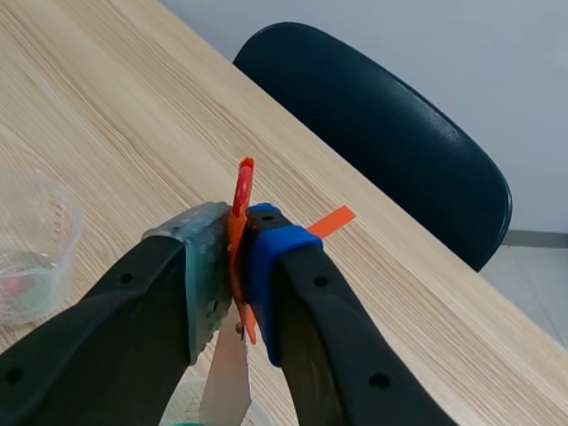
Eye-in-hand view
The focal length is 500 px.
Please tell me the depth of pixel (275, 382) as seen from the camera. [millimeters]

Approximately 401 mm.

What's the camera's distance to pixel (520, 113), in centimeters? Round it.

Approximately 124 cm.

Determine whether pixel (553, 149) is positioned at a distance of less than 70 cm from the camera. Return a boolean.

False

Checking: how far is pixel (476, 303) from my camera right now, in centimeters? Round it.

Approximately 52 cm.

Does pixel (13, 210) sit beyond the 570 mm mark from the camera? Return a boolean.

False

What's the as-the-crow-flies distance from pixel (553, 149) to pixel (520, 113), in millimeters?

Approximately 200 mm.

